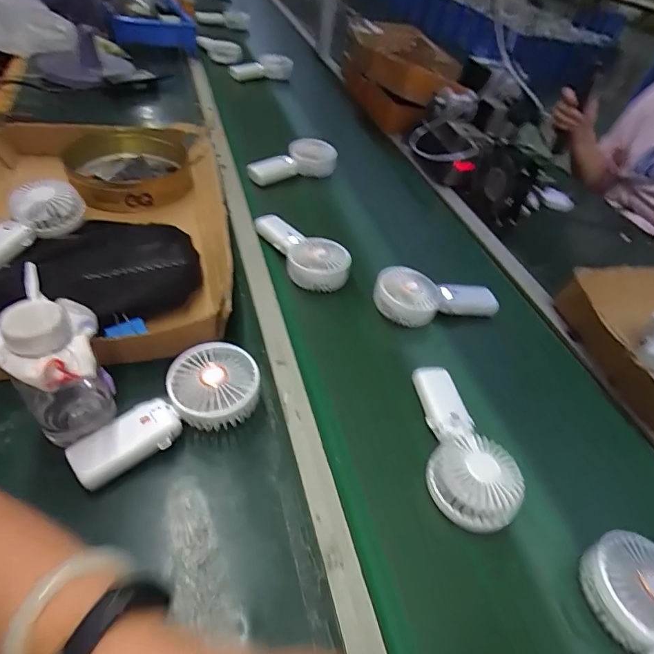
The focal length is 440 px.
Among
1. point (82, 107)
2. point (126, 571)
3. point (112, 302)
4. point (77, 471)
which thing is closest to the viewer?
point (126, 571)

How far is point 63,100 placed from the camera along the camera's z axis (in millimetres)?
883

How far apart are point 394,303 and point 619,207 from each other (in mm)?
860

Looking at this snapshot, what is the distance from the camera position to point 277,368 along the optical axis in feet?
1.705

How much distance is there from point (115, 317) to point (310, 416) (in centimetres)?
24.5

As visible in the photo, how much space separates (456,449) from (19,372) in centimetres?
38.3

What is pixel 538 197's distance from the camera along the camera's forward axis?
932 mm

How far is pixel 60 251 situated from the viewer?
1.715ft

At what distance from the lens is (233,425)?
44.7 centimetres

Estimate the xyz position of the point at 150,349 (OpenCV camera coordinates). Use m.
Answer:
(-0.187, 0.024, 0.468)

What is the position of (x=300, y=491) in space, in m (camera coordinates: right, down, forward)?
(-0.026, 0.160, 0.422)

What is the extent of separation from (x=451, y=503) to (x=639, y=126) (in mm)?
1125

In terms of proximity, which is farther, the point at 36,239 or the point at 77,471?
the point at 36,239

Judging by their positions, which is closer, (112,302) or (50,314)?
(50,314)

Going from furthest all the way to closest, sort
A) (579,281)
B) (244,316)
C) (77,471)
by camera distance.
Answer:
(579,281) > (244,316) > (77,471)

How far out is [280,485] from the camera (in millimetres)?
420

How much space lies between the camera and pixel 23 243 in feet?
1.812

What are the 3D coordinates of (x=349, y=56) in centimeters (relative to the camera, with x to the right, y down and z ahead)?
(6.2, -74.0, 121.7)

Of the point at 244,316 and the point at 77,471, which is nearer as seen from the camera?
the point at 77,471

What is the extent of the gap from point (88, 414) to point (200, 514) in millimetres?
151

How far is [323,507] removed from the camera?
417mm

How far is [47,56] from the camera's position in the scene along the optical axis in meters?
0.918

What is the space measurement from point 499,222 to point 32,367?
79.8cm
